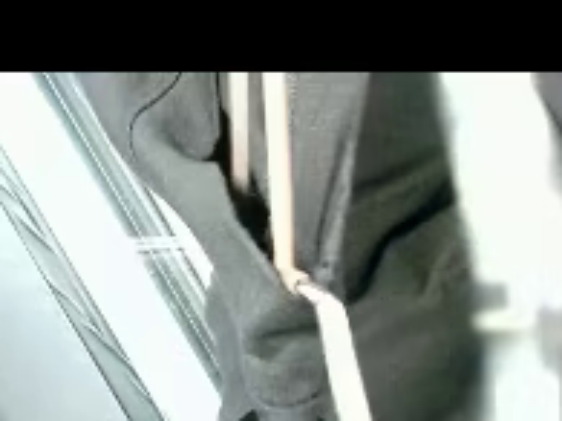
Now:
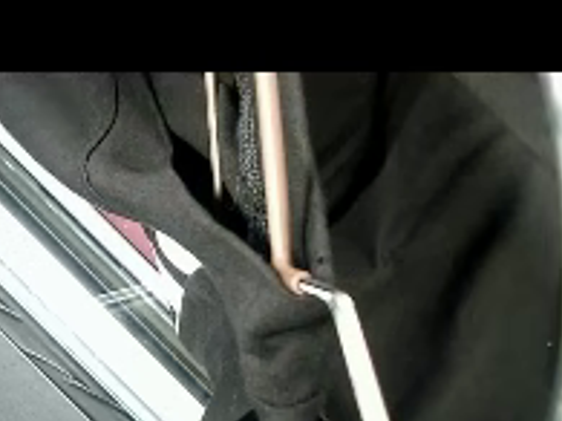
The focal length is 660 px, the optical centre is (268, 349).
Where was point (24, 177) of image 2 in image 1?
[88, 104]
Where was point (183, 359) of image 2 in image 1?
[205, 328]
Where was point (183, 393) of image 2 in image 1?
[196, 363]
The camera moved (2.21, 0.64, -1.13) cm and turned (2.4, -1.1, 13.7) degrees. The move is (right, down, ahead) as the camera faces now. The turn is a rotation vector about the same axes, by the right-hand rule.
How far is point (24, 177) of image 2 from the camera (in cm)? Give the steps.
In image 1: (88, 104)
Lens distortion: small
Corrected for the turn = (88, 104) rotated by (-2.4, 1.1, -13.7) degrees = (55, 183)
Parallax in x = 55 - 24 = 31 px
Pixels from centre = 55 - 268 = -213 px
Depth = (focal length * move right - pixels from centre * move ahead) / parallax = (660 * 2.21 - (-213) * (-1.13)) / 31 = (1458.6 - 240.69) / 31 = 1217.91 / 31 = 39.3 cm
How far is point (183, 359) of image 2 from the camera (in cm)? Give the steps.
In image 1: (205, 328)
Lens distortion: small
Corrected for the turn = (205, 328) rotated by (-2.4, 1.1, -13.7) degrees = (218, 369)
Parallax in x = 218 - 183 = 35 px
Pixels from centre = 218 - 268 = -50 px
Depth = (focal length * move right - pixels from centre * move ahead) / parallax = (660 * 2.21 - (-50) * (-1.13)) / 35 = (1458.6 - 56.5) / 35 = 1402.1 / 35 = 40.1 cm
